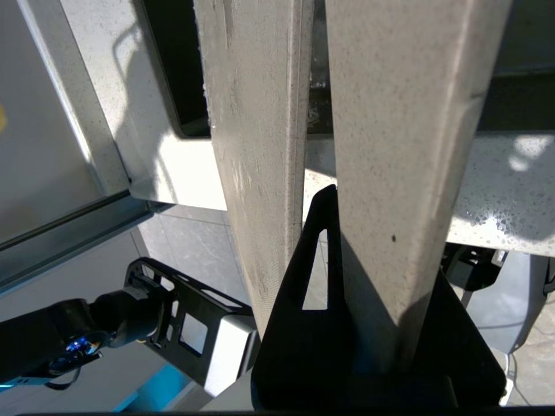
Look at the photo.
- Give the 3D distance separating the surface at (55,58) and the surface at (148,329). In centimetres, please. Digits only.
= 43.0
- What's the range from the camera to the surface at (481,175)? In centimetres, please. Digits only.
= 28.6
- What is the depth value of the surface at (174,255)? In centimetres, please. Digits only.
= 251.0
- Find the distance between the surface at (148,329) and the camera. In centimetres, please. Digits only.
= 63.6
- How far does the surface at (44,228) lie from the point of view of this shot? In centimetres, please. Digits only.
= 61.3
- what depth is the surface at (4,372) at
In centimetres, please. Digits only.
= 44.8
